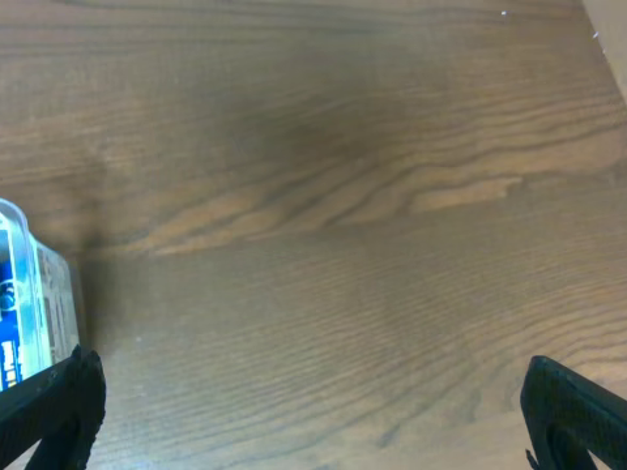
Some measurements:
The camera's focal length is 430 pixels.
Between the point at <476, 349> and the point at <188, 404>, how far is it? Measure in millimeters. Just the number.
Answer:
237
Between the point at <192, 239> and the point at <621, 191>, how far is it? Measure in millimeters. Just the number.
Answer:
420
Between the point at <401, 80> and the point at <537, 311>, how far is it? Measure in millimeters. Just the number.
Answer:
251
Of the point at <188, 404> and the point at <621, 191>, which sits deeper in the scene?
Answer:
point at <621, 191>
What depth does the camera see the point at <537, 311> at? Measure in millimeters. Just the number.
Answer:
377
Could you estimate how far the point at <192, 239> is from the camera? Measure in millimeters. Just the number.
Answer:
344
